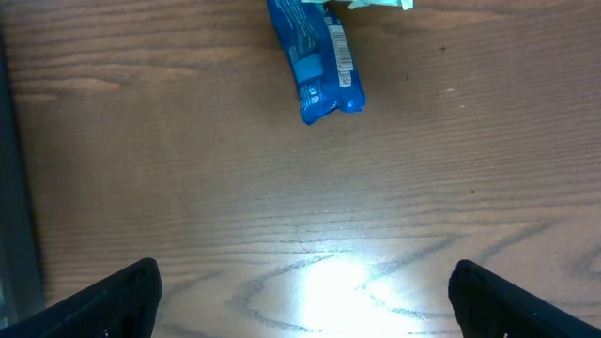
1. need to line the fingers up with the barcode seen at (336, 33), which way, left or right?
right
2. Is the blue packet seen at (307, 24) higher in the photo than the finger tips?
yes
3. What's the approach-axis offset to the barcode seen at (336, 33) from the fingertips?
around 7.2 inches
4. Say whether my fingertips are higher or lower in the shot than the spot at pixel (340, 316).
higher
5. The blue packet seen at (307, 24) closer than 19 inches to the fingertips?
yes
